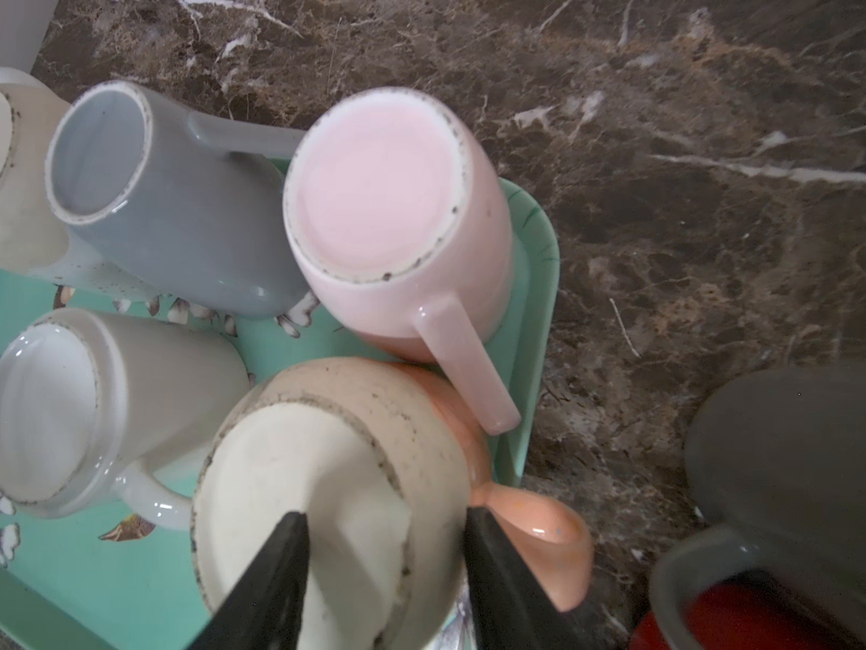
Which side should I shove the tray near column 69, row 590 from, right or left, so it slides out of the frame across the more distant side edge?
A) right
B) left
B)
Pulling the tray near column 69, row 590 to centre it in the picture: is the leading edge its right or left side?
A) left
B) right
B)
